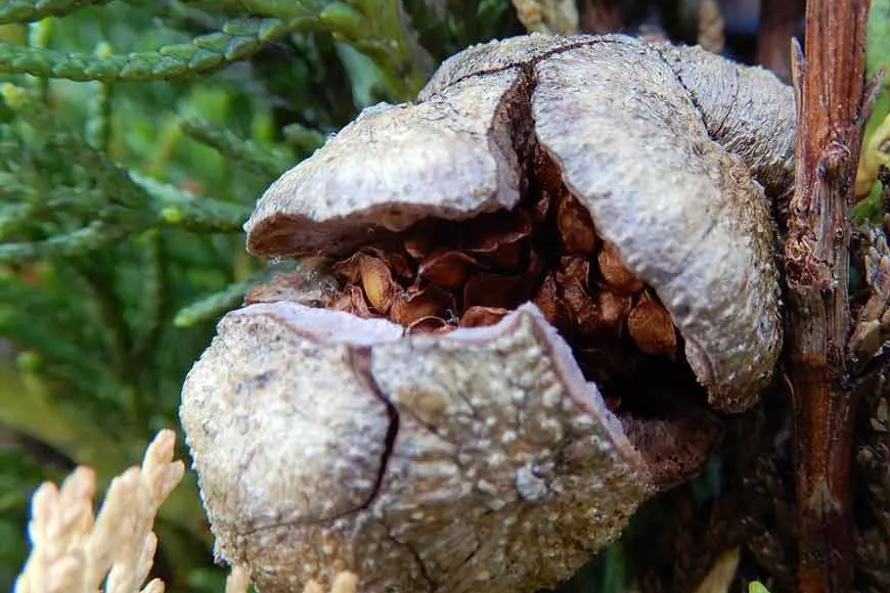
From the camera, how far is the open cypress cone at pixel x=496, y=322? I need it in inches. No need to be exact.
The depth is 2 inches.

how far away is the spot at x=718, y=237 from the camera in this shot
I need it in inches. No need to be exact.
2 inches or so.

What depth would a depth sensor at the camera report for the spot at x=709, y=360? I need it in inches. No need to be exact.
2 inches, roughly.

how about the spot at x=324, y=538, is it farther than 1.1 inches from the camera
Yes

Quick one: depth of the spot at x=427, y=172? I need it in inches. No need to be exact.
Somewhere near 2 inches.

